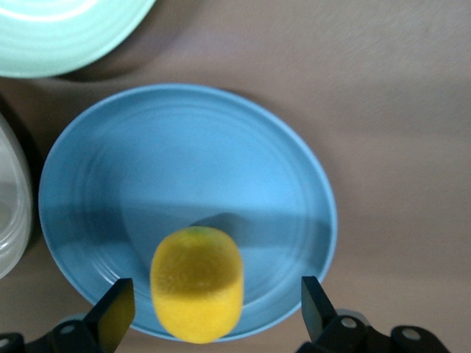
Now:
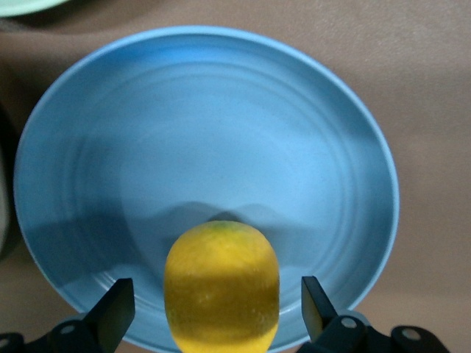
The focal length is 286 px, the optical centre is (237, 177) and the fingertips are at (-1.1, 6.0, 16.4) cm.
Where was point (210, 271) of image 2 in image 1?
[186, 269]
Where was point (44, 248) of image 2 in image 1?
[59, 246]
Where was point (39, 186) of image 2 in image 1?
[57, 196]
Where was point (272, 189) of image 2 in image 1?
[241, 202]
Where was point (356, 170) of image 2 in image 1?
[306, 188]
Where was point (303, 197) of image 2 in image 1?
[266, 208]
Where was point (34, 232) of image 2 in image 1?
[52, 232]
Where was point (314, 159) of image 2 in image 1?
[274, 178]
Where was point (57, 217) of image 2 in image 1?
[70, 221]
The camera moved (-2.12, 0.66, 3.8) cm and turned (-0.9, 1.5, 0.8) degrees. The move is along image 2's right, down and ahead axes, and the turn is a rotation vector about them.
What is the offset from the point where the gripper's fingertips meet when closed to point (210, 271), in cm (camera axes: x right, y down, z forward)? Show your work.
Match in image 1: (186, 269)
Lens distortion: small
Without the rotation = (186, 269) rotated by (0.9, -1.5, -0.8) degrees = (180, 265)
Shift in x = 180 - 210 = -30 px
Pixels from centre = 180 - 237 = -57 px
Depth = (focal length × move right - pixels from centre × move ahead) / shift = (286 × (-2.12) - (-57) × 3.8) / (-30) = (-606.32 - (-216.6)) / (-30) = -389.72 / (-30) = 13.0 cm
Right of the camera = (x - centre x) × depth / focal length = (210 - 237) × 13.0 / 286 = -1.2 cm
Down from the camera = (y - centre y) × depth / focal length = (271 - 177) × 13.0 / 286 = 4.3 cm
Offset = (right, down, depth) - fingertips = (-1.2, 4.3, 13.0) - (-1.1, 6.0, 16.4) = (-0.1, -1.7, -3.4) cm
Between the fingers? no
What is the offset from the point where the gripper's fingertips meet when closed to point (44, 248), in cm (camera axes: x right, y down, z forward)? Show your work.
Match in image 1: (59, 246)
Lens distortion: small
Without the rotation = (59, 246) rotated by (0.9, -1.5, -0.8) degrees = (50, 245)
Shift in x = 50 - 44 = 6 px, too small to triangulate
Estimated depth ≈ 15.8 cm
Right of the camera ≈ -10.8 cm
Down from the camera ≈ 4.0 cm
Offset = (right, down, depth) - fingertips = (-10.8, 4.0, 15.8) - (-1.1, 6.0, 16.4) = (-9.7, -2.0, -0.6) cm
Between the fingers? no
